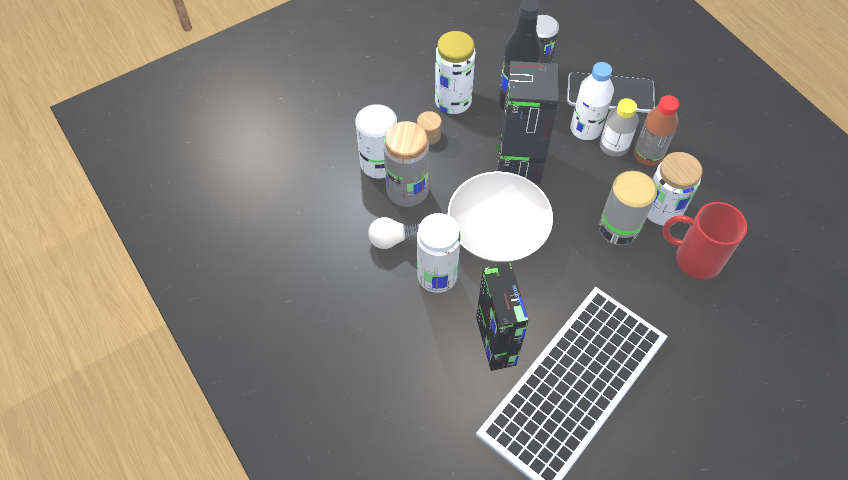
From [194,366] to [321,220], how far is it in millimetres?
307

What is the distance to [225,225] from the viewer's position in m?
1.32

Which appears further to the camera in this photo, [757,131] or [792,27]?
[792,27]

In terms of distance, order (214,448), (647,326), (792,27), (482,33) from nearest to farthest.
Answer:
(647,326) → (482,33) → (214,448) → (792,27)

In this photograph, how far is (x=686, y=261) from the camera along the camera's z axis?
125.8 cm

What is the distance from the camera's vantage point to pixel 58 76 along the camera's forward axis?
240.0cm

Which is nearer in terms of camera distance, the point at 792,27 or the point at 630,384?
the point at 630,384

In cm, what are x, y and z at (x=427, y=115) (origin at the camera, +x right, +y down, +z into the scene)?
(0.6, -21.3, 138.2)

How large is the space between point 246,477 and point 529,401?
907 mm

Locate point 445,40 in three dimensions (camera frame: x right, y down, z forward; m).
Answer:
(0.035, -0.328, 1.327)

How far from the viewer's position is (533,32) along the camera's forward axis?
128.6cm

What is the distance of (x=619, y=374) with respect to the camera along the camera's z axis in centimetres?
117.5

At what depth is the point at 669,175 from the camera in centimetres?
122.4

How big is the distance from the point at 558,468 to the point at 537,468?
2.9 cm

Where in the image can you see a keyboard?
(571,388)

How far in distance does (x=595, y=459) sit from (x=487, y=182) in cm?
46.7

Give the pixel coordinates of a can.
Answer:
(627, 207)

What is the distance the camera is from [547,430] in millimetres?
1134

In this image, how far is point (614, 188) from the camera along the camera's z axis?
3.984 ft
